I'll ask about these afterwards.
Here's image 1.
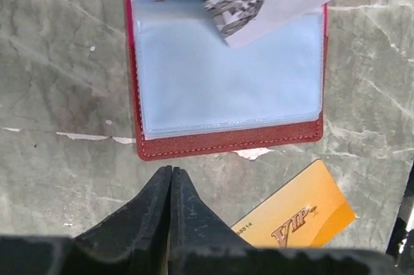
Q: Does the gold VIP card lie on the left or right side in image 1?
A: Right.
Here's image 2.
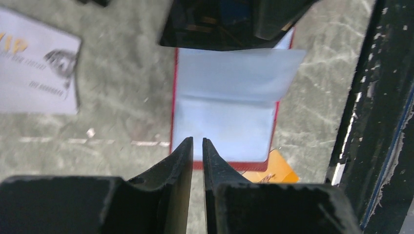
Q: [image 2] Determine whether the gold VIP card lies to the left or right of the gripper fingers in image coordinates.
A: Left.
